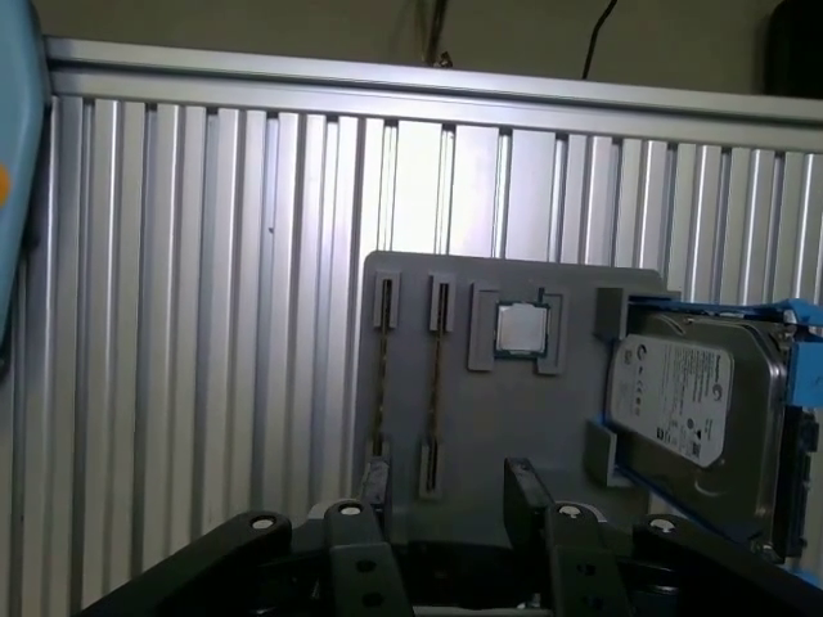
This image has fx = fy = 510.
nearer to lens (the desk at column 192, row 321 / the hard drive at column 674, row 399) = hard drive
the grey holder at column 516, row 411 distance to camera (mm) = 347
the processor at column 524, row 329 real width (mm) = 33
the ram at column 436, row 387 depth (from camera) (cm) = 34.0
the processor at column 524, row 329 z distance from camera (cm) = 33.4
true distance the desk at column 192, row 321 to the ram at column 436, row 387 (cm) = 17.1
